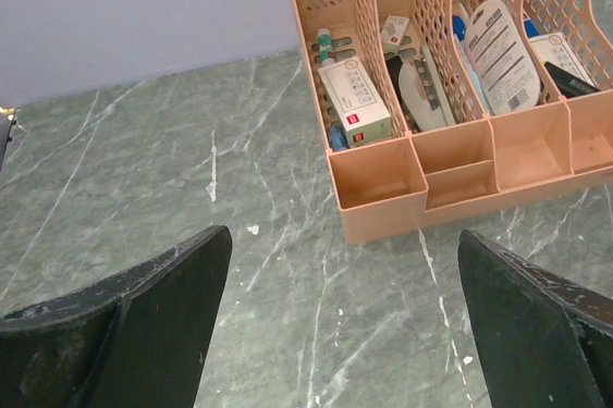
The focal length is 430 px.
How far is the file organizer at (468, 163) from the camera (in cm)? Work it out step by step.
Actual size ≈ 33.5 cm
Edges: (311, 84), (593, 18)
Size in the image = √((593 - 311)² + (84 - 18)²) = 290 px
Distance = focal length · actual size / size in the image = 430 · 33.5 / 290 = 49.7 cm
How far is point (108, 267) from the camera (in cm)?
47.2
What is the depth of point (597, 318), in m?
0.08
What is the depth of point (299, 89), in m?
0.57
